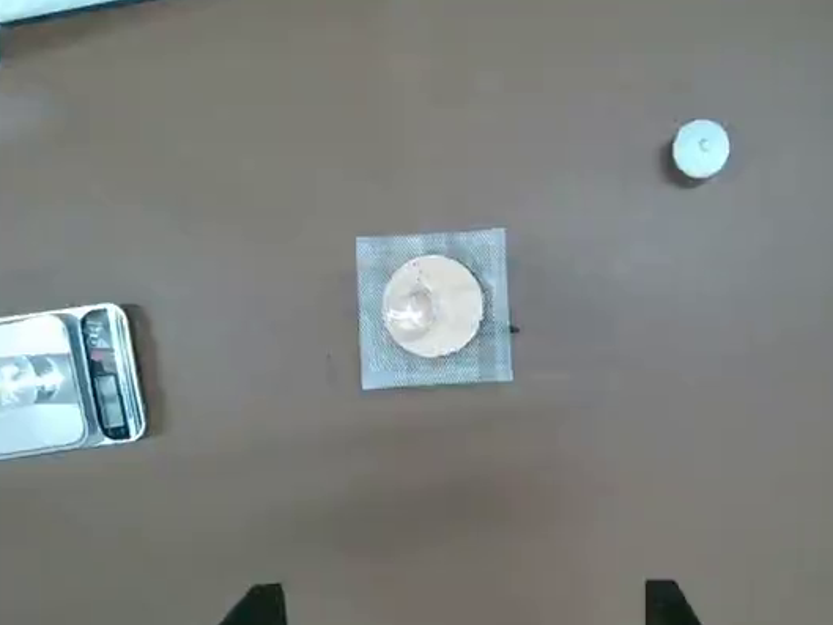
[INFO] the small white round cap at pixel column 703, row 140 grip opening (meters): 0.052
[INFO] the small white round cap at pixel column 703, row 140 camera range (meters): 0.566
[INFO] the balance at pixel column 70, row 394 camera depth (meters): 0.632
